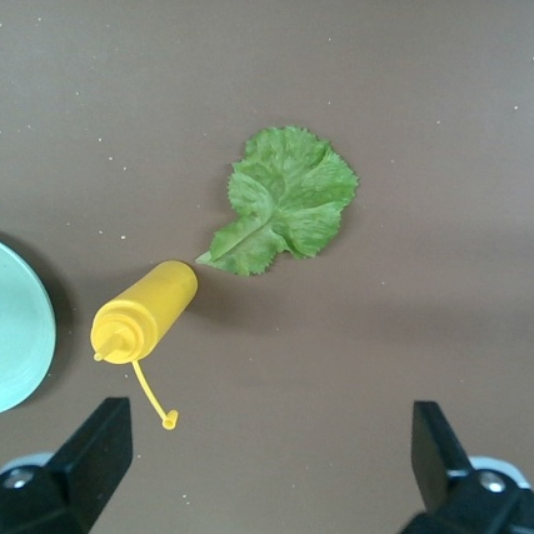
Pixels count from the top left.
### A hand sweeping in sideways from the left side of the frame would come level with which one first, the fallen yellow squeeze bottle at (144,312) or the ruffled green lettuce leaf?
the fallen yellow squeeze bottle

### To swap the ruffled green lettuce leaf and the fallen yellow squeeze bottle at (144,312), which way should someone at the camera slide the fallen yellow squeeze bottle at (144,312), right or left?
right

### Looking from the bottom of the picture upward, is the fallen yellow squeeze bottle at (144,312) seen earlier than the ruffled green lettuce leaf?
yes

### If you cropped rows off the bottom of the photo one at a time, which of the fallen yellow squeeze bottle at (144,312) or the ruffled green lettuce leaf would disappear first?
the fallen yellow squeeze bottle

